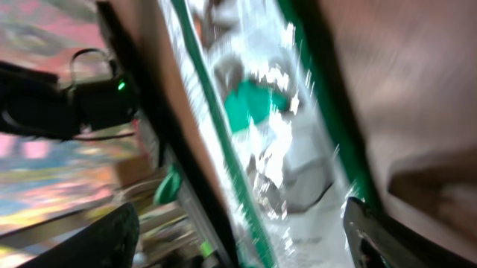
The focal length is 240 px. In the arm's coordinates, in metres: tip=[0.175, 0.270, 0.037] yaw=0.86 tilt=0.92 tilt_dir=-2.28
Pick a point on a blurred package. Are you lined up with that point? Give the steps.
Blurred package: at (288, 141)
Going straight down, the gripper lands at: (293, 189)
Error right in the picture ~ -0.007 m
Error up in the picture ~ 0.022 m
Picture right, in the arm's axes = (cos(yaw), sin(yaw)) = (cos(0.86), sin(0.86)) = (0.652, 0.758)
Picture up, in the arm's axes = (-sin(yaw), cos(yaw)) = (-0.758, 0.652)
Move = error right * picture right + error up * picture up = -0.007 * (0.652, 0.758) + 0.022 * (-0.758, 0.652) = (-0.021, 0.009) m
New position = tip + move = (0.175, 0.270) + (-0.021, 0.009) = (0.154, 0.279) m
Distance to move = sqrt((-0.021)**2 + 0.009**2) = 0.023 m
Lined up (within 0.02 m)? 0.023 >= 0.02, so no
